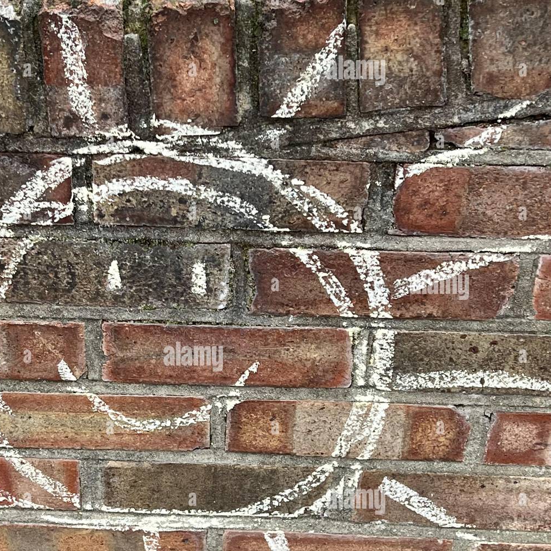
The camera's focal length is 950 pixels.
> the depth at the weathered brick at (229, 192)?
Approximately 76.7 centimeters.
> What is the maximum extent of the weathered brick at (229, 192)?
Approximately 22.0 centimeters.
